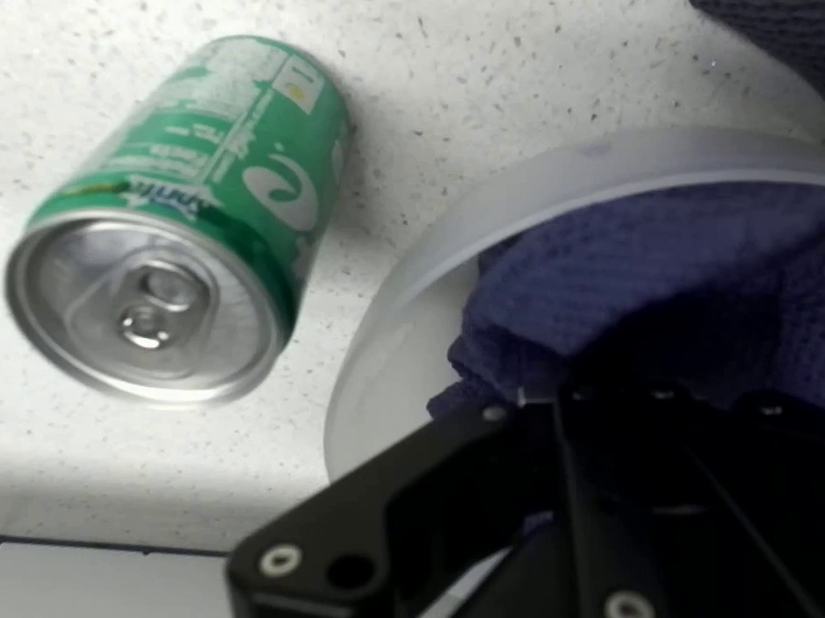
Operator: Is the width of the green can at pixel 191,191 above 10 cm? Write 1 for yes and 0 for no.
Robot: 0
